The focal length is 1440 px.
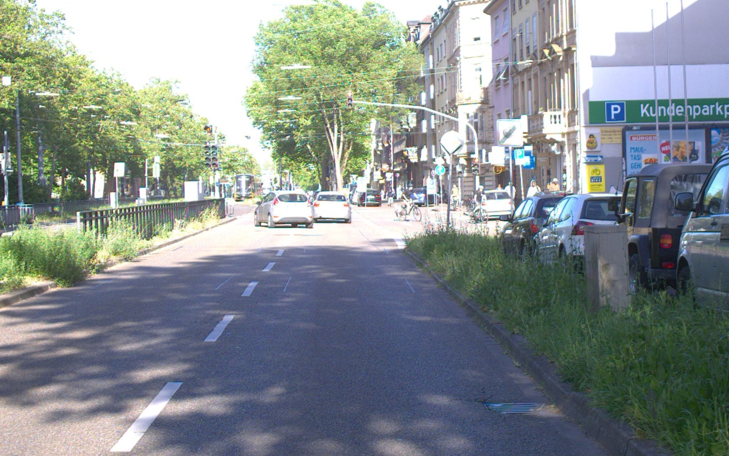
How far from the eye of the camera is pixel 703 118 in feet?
213

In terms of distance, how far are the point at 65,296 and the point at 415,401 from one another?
10.5 m

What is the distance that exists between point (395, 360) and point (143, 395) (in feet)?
10.2

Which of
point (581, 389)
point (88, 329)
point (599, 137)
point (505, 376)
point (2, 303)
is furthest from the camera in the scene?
point (599, 137)

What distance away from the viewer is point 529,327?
14.3m

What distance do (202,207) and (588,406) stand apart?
40.3 m

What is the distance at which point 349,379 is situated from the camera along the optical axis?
39.0 feet

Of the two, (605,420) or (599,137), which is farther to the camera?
(599,137)

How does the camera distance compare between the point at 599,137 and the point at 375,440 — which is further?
the point at 599,137

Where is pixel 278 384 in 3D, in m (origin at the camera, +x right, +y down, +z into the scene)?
(-0.69, 1.25, 11.62)

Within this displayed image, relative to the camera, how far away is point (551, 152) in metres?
77.1

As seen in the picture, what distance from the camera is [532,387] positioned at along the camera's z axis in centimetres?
1179

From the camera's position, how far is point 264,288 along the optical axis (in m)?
22.3

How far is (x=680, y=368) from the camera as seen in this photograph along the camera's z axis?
8965 millimetres

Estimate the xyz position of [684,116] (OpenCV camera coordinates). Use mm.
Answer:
(11890, -4080, 53582)

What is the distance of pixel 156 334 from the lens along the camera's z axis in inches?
604

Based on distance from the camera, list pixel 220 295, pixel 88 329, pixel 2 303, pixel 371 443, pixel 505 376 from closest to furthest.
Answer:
pixel 371 443, pixel 505 376, pixel 88 329, pixel 2 303, pixel 220 295

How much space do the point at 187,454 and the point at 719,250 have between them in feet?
25.1

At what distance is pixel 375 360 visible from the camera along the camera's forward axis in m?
13.3

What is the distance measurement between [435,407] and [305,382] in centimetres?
146

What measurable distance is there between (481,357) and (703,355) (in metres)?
4.75

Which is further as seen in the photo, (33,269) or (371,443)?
(33,269)

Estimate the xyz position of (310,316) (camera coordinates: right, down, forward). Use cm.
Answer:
(-66, 108, 1774)
